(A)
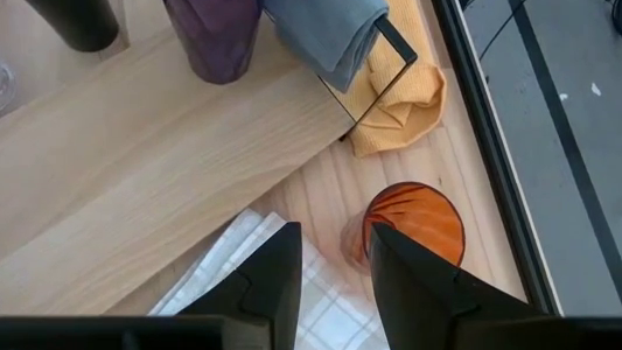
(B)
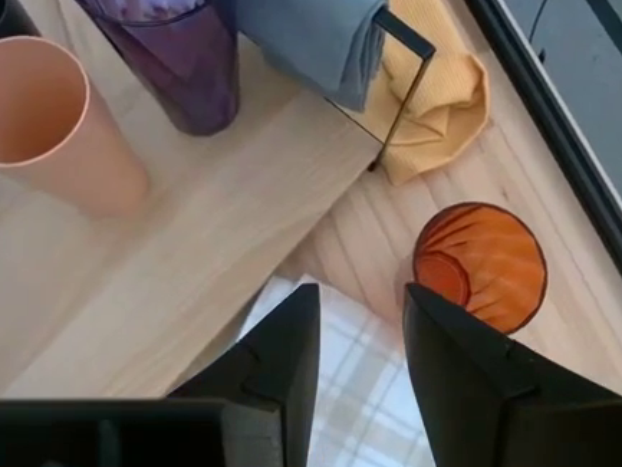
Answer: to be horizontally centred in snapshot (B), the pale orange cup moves right.
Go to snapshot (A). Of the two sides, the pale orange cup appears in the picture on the right.
